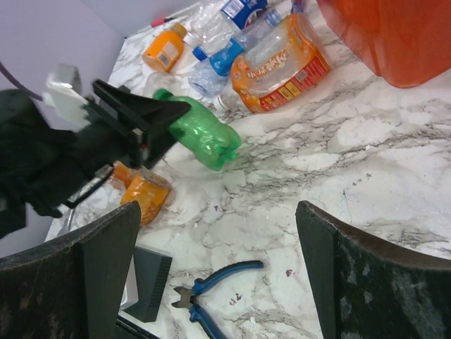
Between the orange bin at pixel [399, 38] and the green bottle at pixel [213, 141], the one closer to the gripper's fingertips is the green bottle.
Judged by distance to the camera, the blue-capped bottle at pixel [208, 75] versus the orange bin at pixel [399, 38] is farther.
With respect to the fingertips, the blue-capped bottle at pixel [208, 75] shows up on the left side of the frame.
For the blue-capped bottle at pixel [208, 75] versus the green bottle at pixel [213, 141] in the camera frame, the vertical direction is up.
